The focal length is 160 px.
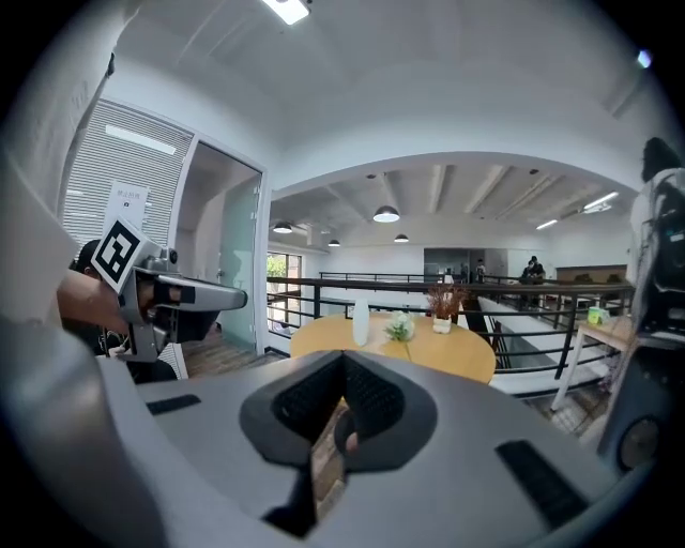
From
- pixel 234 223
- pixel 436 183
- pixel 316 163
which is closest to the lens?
pixel 316 163

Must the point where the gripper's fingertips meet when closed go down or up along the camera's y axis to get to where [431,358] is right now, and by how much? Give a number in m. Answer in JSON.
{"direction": "down", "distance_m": 0.254}

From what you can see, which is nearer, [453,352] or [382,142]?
[453,352]

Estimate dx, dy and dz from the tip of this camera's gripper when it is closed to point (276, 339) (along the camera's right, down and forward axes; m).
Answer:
(-0.817, 0.764, 1.749)

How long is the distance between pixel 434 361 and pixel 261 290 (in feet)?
5.849

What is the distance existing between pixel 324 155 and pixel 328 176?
264 millimetres

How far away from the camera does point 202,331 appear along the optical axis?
0.546ft

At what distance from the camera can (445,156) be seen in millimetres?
1051

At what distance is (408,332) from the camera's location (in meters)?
0.672

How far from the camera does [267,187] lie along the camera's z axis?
171.6cm

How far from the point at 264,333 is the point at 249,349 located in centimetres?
31.9

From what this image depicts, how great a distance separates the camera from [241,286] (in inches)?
70.53

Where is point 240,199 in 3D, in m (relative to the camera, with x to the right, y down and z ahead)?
(-1.361, -0.992, 1.830)

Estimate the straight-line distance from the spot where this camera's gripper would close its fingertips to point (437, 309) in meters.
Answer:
0.805

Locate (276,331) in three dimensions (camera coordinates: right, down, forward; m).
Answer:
(-0.847, 0.730, 1.925)

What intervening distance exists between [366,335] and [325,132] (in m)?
2.126

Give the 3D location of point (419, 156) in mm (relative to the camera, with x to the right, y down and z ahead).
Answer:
(646, -999, 1125)

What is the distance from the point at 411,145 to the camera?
3.716 ft

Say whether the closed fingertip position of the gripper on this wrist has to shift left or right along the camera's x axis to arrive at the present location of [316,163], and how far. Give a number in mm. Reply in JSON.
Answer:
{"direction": "left", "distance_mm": 285}

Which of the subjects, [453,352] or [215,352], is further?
[215,352]

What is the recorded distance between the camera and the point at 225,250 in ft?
6.504

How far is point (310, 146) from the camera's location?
63.56 inches

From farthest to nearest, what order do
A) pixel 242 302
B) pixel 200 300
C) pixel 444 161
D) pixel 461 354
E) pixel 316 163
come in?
1. pixel 316 163
2. pixel 444 161
3. pixel 461 354
4. pixel 242 302
5. pixel 200 300

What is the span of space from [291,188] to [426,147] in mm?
1503

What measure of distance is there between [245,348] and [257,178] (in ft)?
7.037

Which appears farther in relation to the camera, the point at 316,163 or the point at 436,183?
the point at 436,183

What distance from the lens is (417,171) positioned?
324.2cm
